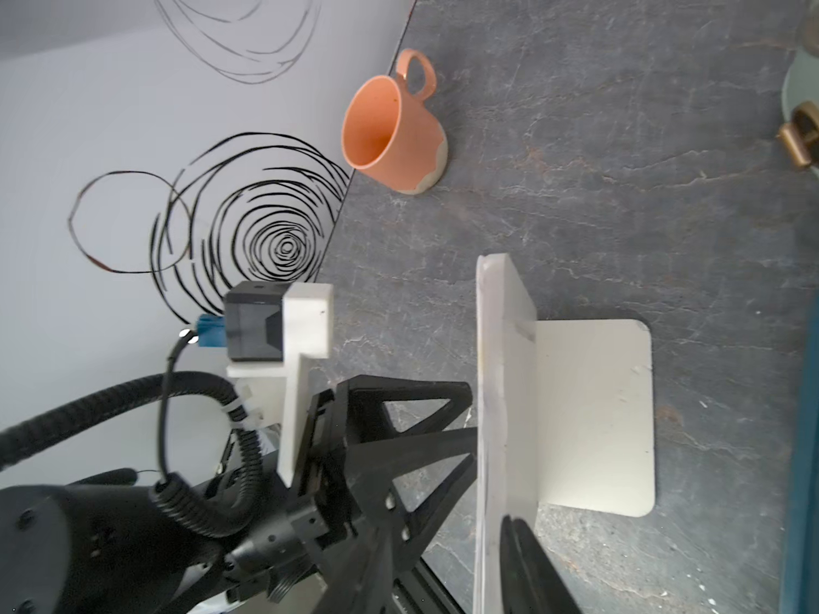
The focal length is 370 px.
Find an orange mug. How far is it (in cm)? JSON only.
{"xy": [394, 140], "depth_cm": 36.2}
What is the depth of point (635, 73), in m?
0.323
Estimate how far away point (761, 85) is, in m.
0.272
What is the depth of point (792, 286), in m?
0.254
